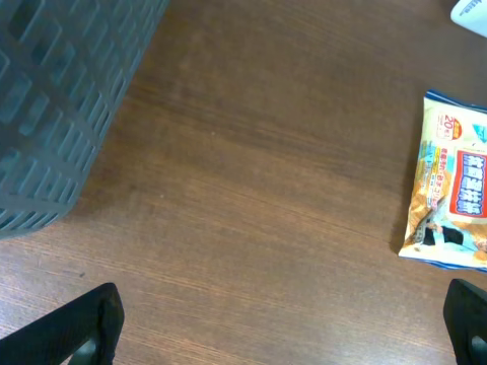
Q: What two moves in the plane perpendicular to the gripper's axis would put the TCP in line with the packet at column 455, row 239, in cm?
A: 19.8 cm right, 15.5 cm down
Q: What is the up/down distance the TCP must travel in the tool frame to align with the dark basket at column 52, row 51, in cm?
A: 5.8 cm up
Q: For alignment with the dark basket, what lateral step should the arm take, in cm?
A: 13.2 cm left
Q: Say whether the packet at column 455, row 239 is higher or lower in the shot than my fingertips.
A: higher
